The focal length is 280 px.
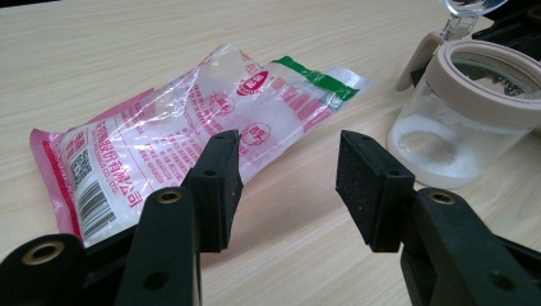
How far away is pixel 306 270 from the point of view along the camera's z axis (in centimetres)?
18.1

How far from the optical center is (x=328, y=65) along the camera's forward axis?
336 mm

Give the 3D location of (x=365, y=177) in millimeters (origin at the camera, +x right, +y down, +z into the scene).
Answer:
(30, 8, 87)

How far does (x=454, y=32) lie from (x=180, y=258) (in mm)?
248

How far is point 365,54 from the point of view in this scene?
14.24 inches

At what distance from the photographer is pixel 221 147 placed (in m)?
0.10

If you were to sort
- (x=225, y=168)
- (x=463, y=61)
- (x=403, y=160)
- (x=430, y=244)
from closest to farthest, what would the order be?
(x=430, y=244) → (x=225, y=168) → (x=463, y=61) → (x=403, y=160)

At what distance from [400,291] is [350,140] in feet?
0.44

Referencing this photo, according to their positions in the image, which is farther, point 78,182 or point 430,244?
point 78,182

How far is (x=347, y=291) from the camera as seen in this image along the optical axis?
0.17m

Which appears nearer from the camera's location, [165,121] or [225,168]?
[225,168]

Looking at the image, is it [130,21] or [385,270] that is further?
[130,21]

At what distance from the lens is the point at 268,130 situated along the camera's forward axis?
0.18 meters

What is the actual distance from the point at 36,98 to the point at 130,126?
0.16 metres

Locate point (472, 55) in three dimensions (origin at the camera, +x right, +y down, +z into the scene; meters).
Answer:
(0.153, -0.073, 0.205)

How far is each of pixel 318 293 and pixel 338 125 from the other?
0.510ft

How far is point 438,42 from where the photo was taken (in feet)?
0.73

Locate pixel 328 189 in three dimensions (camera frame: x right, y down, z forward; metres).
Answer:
(0.048, 0.030, 0.223)

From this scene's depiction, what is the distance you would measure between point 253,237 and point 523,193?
0.24 m

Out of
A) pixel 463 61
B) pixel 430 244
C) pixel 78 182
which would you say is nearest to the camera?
pixel 430 244

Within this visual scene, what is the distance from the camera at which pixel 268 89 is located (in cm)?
20.7

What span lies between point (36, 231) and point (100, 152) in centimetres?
7.4

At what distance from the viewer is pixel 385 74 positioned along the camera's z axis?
0.34 m
